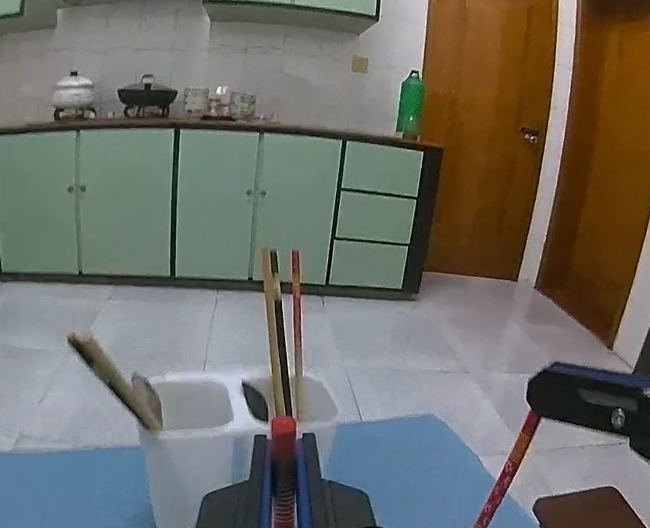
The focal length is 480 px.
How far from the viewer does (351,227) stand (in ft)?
7.139

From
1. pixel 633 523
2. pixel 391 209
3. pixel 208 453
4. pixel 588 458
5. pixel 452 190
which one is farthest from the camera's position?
pixel 452 190

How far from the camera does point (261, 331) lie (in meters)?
1.836

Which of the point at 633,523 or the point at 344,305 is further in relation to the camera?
the point at 344,305

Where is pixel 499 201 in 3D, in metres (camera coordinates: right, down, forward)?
(1.069, -0.402, 2.787)

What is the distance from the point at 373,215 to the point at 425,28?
1183 mm

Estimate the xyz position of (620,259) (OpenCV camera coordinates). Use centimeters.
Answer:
(158.5, -7.1, 221.2)

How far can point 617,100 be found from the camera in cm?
223.7

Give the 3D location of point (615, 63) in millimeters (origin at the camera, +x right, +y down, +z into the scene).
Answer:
(1688, -1204, 2228)

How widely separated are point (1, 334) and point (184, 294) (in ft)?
2.761

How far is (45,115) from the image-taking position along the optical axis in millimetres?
2249

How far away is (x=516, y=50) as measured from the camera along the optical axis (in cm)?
249.6

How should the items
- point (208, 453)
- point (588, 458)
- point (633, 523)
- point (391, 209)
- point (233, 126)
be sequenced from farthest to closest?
1. point (391, 209)
2. point (233, 126)
3. point (588, 458)
4. point (633, 523)
5. point (208, 453)

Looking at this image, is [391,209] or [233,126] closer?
[233,126]

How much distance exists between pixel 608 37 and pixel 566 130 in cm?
68.0

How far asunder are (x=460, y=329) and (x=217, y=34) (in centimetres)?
191.2

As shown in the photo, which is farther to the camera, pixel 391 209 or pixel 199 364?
pixel 391 209

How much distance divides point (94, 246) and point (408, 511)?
202.4 cm

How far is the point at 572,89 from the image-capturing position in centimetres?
245.1

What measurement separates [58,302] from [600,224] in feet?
9.306

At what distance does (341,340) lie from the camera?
6.041ft

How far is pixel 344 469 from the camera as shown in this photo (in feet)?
1.461

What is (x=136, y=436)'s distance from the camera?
1.140 metres
